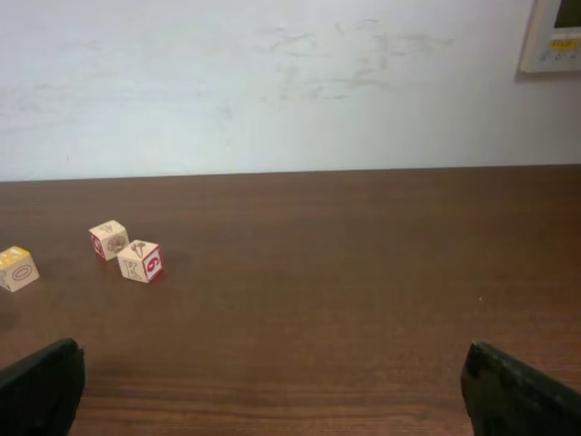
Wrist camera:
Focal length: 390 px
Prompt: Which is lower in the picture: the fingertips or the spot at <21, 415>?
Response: The spot at <21, 415>

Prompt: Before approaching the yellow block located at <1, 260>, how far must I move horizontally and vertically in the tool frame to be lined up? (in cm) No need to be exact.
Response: Left: 28 cm, down: 13 cm

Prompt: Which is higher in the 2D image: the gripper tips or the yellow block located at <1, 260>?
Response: The yellow block located at <1, 260>

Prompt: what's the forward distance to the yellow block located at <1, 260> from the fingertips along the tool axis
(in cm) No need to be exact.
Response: Roughly 27 cm

